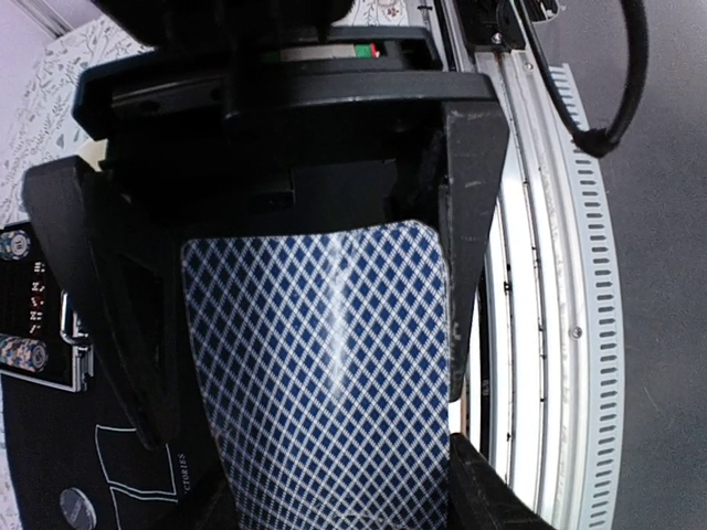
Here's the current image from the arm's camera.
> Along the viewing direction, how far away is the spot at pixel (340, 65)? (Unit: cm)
roughly 8.2 cm
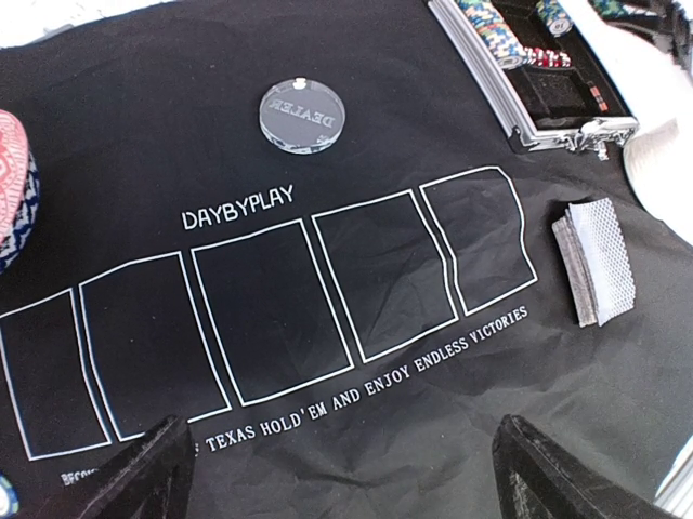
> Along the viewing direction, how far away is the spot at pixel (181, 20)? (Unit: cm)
roughly 25.1 cm
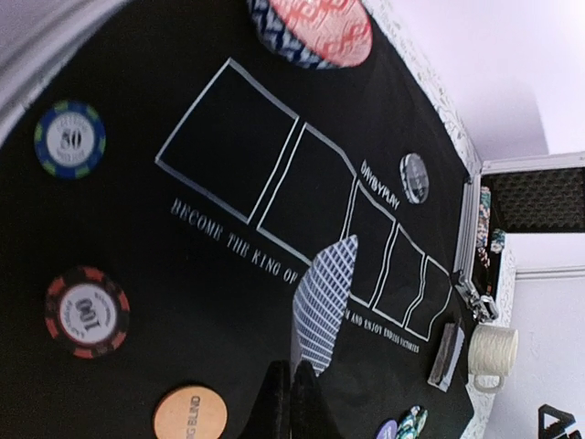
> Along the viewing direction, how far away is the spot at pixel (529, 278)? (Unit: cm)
roughly 84.5 cm
